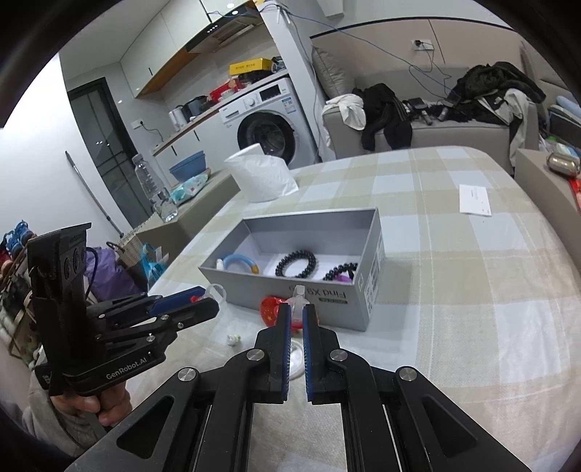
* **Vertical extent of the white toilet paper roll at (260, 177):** 4.3 in
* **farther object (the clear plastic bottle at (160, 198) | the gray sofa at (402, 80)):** the gray sofa
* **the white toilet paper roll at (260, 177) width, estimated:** 4.8 in
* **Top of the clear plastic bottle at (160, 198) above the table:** 9.8 in
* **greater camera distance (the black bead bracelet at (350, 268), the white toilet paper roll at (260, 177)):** the white toilet paper roll
